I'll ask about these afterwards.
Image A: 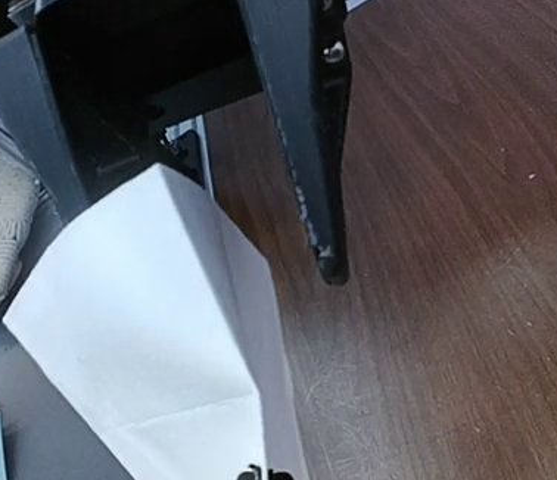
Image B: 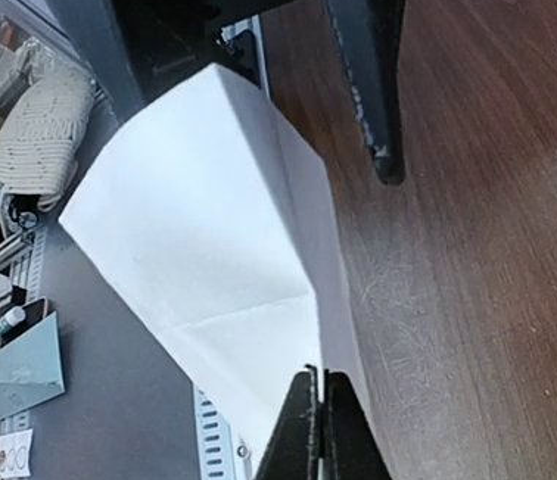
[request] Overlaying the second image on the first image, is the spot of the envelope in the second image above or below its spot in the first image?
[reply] above
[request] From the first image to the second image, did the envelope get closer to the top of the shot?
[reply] yes
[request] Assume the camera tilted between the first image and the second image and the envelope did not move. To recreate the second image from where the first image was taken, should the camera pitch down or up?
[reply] down
